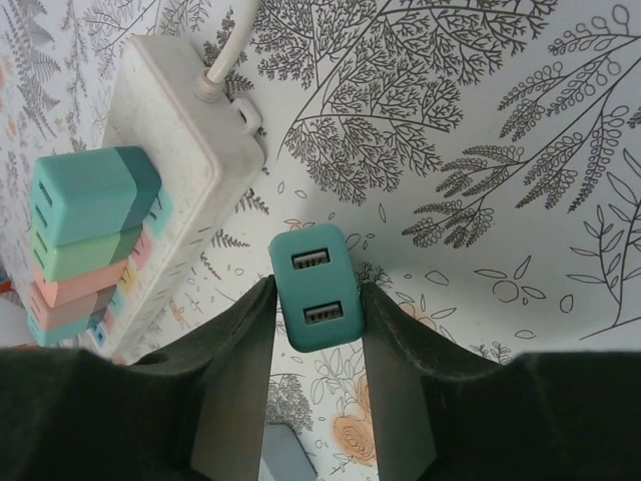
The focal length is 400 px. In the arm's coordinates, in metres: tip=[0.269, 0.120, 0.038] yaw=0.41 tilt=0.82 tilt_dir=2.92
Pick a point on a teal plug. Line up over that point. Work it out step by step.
Teal plug: pixel (313, 286)
Where the gripper would land: (359, 265)
Offset right in the image ~ 0.008 m (measured parallel to the ground, though from here the point appears left of the landing spot)
Offset up in the image ~ 0.009 m (measured parallel to the ground, though from here the point appears below the landing spot)
Image right, in the arm's axes = (cos(yaw), sin(yaw)) = (cos(0.41), sin(0.41)) = (0.917, 0.399)
Image up, in the arm's axes = (-sin(yaw), cos(yaw)) = (-0.399, 0.917)
Move = offset right * image right + offset up * image up = 0.008 * (0.917, 0.399) + 0.009 * (-0.399, 0.917) = (0.004, 0.011) m
Goal = tip + move = (0.269, 0.120) + (0.004, 0.011) = (0.273, 0.131) m
Length of the move = sqrt(0.004**2 + 0.011**2) = 0.012 m
Lined up already (within 0.02 m)? 0.012 < 0.02, so yes
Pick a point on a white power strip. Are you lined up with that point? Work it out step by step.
White power strip: pixel (170, 130)
Where the gripper would land: (359, 265)
Offset right in the image ~ -0.079 m
Offset up in the image ~ 0.051 m
Image right, in the arm's axes = (cos(yaw), sin(yaw)) = (cos(0.41), sin(0.41)) = (0.917, 0.399)
Image up, in the arm's axes = (-sin(yaw), cos(yaw)) = (-0.399, 0.917)
Move = offset right * image right + offset up * image up = -0.079 * (0.917, 0.399) + 0.051 * (-0.399, 0.917) = (-0.093, 0.015) m
Goal = tip + move = (0.269, 0.120) + (-0.093, 0.015) = (0.176, 0.135) m
Length of the move = sqrt((-0.093)**2 + 0.015**2) = 0.094 m
Lined up (within 0.02 m)? 0.094 >= 0.02, so no
